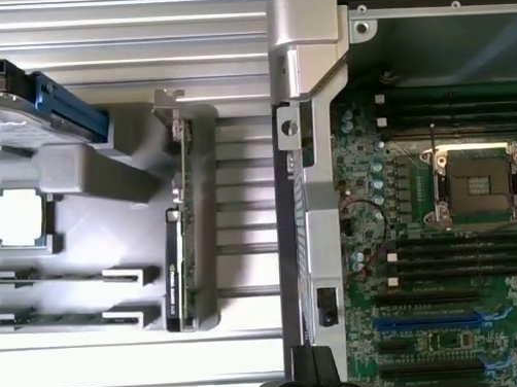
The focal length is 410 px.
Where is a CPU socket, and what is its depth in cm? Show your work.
Location: (480, 176)
Opposite edges: (473, 144), (478, 227)
Size in the image = √((478 - 473)² + (227 - 144)²) = 83 px
Physical size ≈ 7.5 cm
Depth = focal length · physical size / size in the image = 410 · 7.5 / 83 = 37.0 cm
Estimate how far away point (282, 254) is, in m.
0.365
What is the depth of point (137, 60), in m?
0.387
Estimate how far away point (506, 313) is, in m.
0.341
